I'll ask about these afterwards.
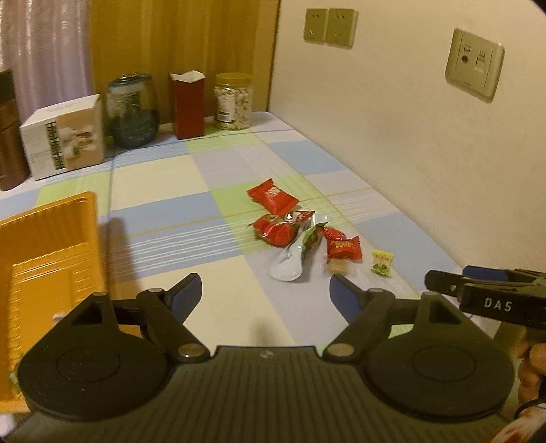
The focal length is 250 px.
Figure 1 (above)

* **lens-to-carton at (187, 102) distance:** 50.3 centimetres.
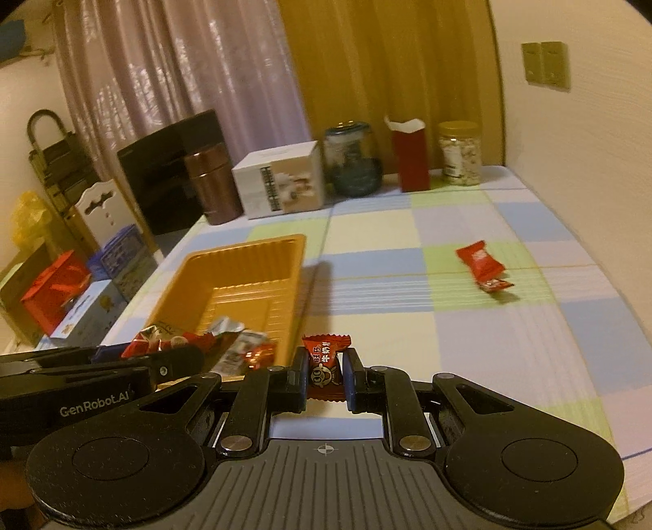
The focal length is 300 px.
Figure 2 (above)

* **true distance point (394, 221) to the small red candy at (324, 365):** 46.8 centimetres.
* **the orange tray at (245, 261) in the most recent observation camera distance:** 48.2 centimetres.
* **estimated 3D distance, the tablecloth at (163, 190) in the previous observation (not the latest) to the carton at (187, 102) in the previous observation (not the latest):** 22.9 centimetres.
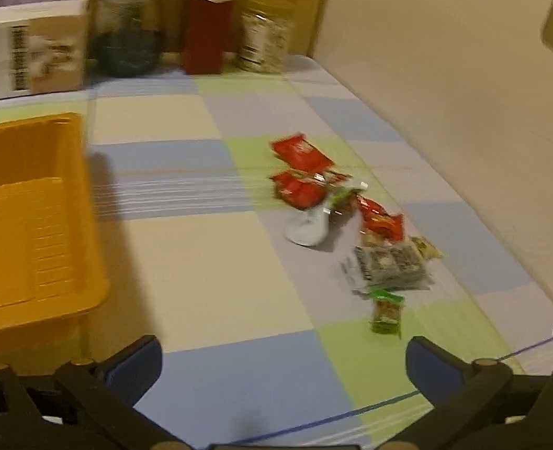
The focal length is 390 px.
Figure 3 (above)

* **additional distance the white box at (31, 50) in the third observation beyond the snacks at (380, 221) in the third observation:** 7.9 centimetres.
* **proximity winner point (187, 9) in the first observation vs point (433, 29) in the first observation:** Point (433, 29) in the first observation.
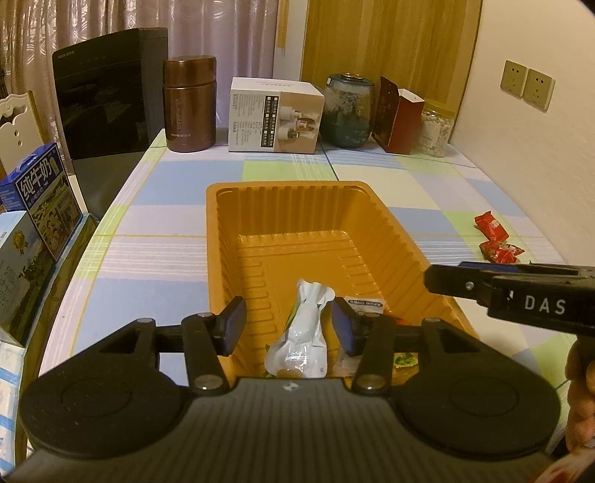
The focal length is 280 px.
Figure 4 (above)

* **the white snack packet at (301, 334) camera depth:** 22.1 centimetres.
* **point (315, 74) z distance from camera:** 58.9 centimetres.
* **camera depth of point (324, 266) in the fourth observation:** 32.9 centimetres.
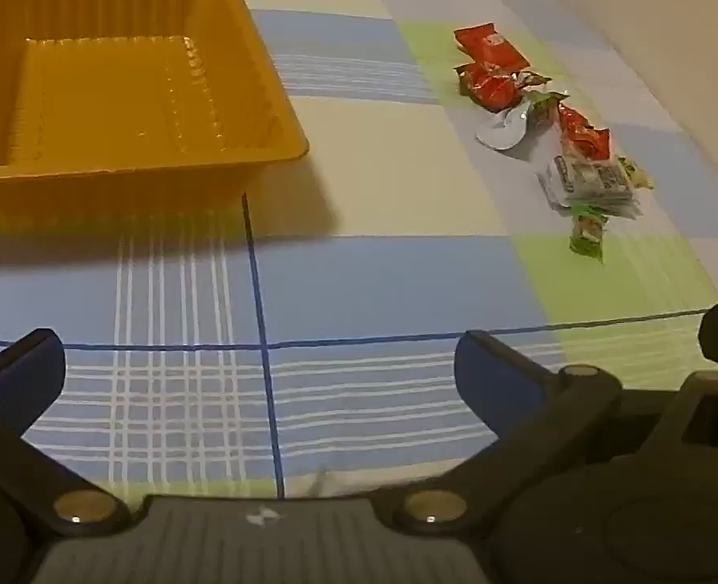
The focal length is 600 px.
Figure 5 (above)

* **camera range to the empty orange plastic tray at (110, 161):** 27.6 centimetres.
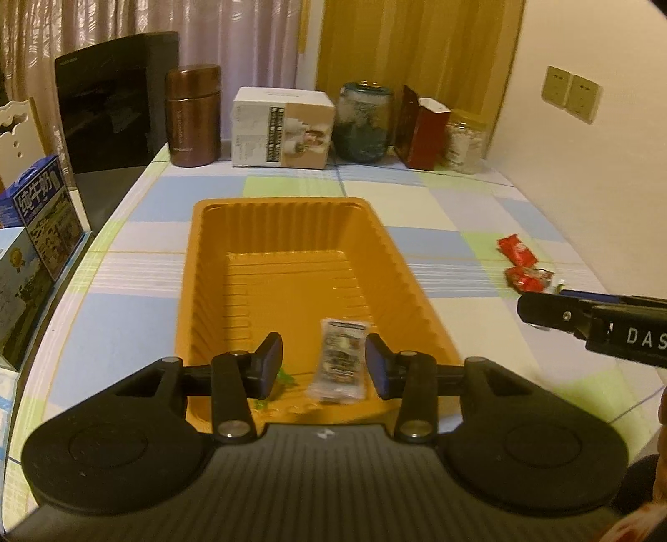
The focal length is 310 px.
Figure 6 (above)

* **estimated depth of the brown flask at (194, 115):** 49.1 centimetres.
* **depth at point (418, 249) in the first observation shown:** 34.2 centimetres.
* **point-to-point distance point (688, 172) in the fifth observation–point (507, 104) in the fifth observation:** 20.5 centimetres.
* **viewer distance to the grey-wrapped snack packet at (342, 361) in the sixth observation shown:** 25.7 centimetres.
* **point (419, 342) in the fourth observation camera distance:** 8.4 centimetres.
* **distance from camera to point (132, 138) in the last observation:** 67.2 centimetres.
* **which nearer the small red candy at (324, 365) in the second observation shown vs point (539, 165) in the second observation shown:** The small red candy at (324, 365) in the second observation shown.
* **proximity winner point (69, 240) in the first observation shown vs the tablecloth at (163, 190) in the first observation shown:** Point (69, 240) in the first observation shown.
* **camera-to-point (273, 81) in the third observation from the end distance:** 53.2 centimetres.
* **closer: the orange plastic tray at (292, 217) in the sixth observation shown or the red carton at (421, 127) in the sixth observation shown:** The orange plastic tray.
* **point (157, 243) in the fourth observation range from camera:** 32.7 centimetres.
